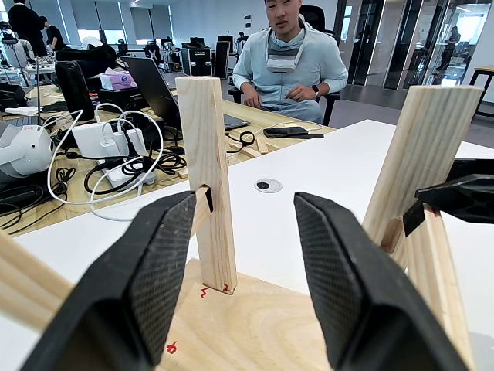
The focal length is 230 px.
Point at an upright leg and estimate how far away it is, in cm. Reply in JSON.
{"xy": [212, 177], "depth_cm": 17.3}
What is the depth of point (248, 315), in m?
0.23
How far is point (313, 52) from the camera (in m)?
1.22
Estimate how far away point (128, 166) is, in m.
0.50
